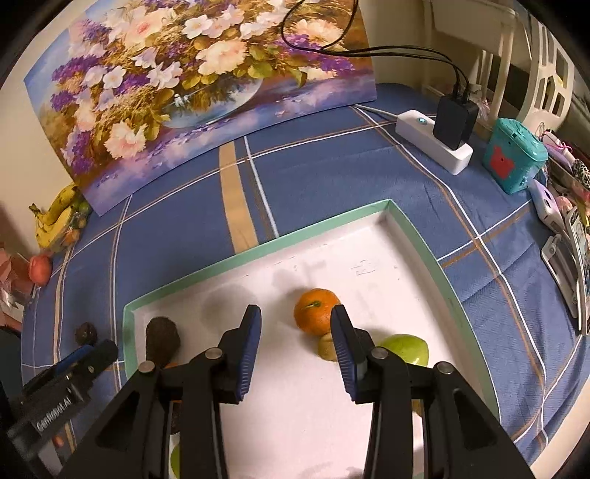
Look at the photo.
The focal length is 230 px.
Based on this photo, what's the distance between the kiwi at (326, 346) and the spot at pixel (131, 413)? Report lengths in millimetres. 133 millimeters
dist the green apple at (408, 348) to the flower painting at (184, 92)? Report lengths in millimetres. 410 millimeters
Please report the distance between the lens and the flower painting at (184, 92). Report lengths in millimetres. 250 millimeters
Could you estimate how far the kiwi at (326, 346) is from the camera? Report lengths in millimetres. 152 millimeters
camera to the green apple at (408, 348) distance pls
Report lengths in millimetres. 127 millimeters
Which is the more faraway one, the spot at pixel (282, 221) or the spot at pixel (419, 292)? The spot at pixel (282, 221)
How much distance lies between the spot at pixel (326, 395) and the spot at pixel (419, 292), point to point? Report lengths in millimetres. 116 millimeters
